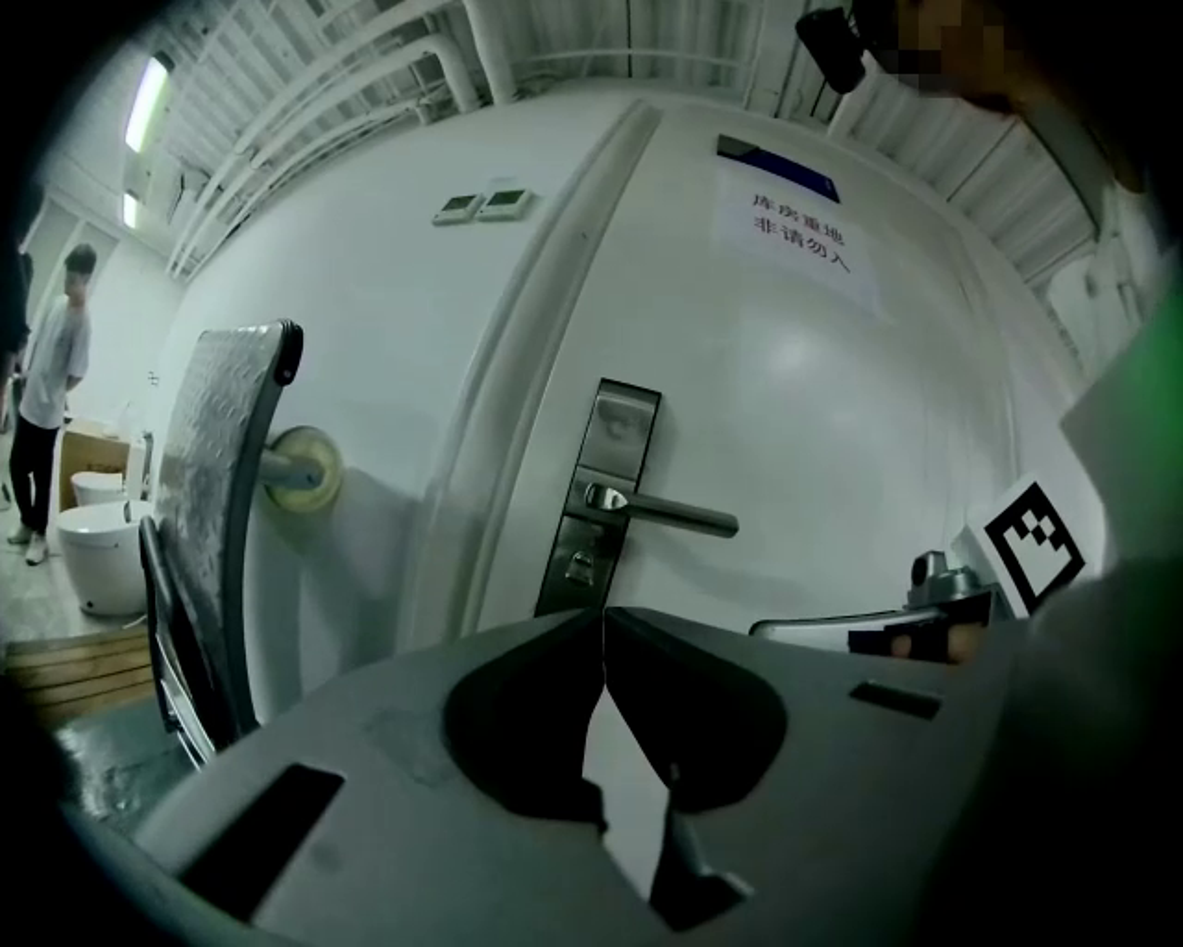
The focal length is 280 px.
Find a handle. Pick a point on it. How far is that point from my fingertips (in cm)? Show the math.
Where the fingertips would meet: at (614, 599), depth ≈ 11.0 cm
Handle: at (601, 498), depth ≈ 22.8 cm
Forward = object depth - fingertip depth = 22.8 - 11.0 = 11.8 cm
Right of the fingertips ≈ -0.3 cm
Down from the fingertips ≈ -3.1 cm
Distance = √(forward² + right² + down²) = √(11.8² + (-0.3)² + (-3.1)²) = 12.2 cm
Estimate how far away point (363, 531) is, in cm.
33.1
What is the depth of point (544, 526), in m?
0.286
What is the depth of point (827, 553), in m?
0.264
